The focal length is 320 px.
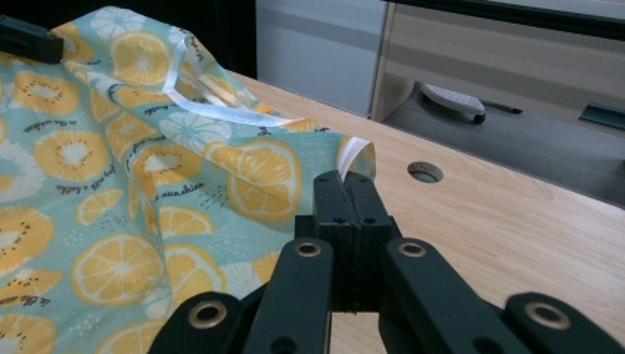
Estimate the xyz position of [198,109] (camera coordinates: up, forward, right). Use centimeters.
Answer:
(4.7, 22.7, -8.1)

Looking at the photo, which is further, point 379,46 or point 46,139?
point 379,46

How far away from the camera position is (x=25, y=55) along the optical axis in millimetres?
254

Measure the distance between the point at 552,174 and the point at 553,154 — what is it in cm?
20.0

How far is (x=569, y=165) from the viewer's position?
1.485 m

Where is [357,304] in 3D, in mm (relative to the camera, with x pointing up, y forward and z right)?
(-33, 83, 12)

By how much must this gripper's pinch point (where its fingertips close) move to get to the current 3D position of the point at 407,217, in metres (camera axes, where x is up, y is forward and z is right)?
(-0.042, 0.265, 0.104)

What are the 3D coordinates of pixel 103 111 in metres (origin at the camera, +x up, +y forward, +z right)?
(0.051, 0.248, -0.162)

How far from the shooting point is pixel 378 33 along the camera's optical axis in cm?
138.1

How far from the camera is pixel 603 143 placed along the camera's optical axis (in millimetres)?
1654

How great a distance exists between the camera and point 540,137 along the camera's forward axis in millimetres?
1671

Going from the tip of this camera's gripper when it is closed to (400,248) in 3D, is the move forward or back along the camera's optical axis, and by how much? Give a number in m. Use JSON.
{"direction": "back", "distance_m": 0.042}

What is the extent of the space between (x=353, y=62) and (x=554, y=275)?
1351 millimetres

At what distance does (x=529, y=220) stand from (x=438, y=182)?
113 mm

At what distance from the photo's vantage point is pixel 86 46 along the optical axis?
10.24 inches

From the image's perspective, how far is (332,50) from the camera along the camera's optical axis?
152.9 centimetres

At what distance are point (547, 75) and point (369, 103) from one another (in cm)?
71.6

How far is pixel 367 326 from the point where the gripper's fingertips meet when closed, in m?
0.205

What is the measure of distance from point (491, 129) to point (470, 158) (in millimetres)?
1460

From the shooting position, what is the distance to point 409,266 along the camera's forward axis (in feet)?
0.209

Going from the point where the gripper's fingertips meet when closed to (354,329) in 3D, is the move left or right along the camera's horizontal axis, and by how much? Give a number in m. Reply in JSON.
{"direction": "right", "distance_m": 0.027}

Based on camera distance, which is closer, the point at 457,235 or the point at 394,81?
the point at 457,235

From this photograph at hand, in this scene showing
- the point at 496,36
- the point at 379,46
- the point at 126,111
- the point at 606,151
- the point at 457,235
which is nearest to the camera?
the point at 126,111

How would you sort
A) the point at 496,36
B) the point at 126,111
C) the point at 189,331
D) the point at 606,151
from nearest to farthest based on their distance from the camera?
the point at 189,331 < the point at 126,111 < the point at 496,36 < the point at 606,151

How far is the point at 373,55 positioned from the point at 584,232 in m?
1.235

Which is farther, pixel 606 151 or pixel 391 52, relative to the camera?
pixel 606 151

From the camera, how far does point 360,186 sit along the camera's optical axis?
10.7 cm
